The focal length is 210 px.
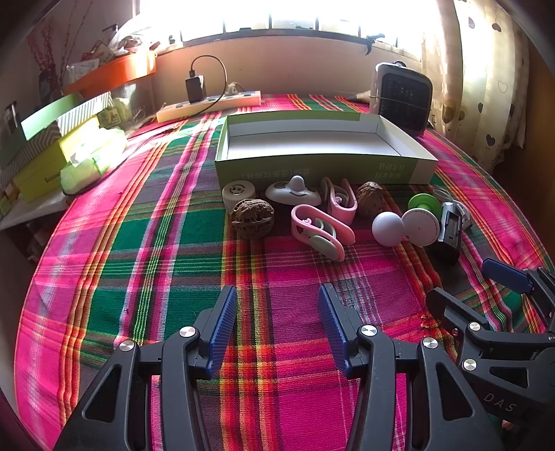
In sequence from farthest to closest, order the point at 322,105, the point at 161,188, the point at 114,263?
the point at 322,105, the point at 161,188, the point at 114,263

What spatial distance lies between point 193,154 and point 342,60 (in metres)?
0.58

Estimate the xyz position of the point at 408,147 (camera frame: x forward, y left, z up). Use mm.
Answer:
(234, -178, 120)

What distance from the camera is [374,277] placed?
0.13 meters

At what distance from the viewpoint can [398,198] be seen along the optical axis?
0.19 metres

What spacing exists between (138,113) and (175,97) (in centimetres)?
13.6

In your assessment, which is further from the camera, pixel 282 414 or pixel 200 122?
pixel 200 122

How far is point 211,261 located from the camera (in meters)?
0.15

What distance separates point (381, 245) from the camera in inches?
5.97

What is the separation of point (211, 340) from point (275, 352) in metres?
0.05

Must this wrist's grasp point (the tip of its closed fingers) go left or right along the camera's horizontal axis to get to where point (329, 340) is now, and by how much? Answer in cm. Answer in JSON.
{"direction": "right", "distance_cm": 2.5}

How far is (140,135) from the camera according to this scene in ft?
1.18

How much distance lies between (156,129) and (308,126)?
332 millimetres

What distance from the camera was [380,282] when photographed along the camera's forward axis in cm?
13.0

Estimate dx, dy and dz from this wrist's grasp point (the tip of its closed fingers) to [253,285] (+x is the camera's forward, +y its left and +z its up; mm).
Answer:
(2, 15, 3)

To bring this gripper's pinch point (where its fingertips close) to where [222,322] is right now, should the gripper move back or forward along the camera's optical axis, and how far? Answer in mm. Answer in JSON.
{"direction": "back", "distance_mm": 44}

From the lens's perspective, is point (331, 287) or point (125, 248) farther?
point (125, 248)

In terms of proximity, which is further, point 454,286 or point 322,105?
point 322,105

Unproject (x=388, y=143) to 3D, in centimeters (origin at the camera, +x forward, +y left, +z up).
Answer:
(27.4, -17.1, 14.1)

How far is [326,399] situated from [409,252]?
12.4 cm

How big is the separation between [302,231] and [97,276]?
177 mm

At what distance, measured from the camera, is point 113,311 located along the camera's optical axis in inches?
4.52

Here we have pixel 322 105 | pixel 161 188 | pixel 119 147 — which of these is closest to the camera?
pixel 161 188

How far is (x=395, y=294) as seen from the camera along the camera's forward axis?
0.12m

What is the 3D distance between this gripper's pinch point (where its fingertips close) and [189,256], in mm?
69

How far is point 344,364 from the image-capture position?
0.07 m

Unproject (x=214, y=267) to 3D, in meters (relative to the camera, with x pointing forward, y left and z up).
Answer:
(0.142, 0.044, -0.022)
